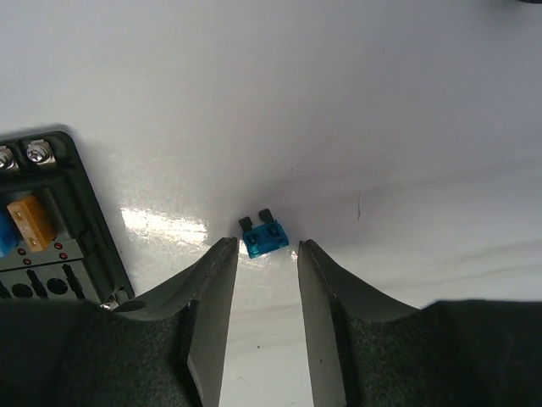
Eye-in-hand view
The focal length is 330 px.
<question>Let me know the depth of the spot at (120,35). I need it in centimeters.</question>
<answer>It's roughly 11.9 centimeters from the lens.</answer>
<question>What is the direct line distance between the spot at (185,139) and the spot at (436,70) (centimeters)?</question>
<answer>Roughly 10.1 centimeters.</answer>
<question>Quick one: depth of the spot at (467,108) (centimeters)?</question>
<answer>13.2 centimeters, roughly.</answer>
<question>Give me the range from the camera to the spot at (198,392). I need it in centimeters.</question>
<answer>Somewhere near 7.4 centimeters.</answer>
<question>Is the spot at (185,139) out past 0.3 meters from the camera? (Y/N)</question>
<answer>N</answer>
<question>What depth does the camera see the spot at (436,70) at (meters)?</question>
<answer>Estimated at 0.126 meters.</answer>
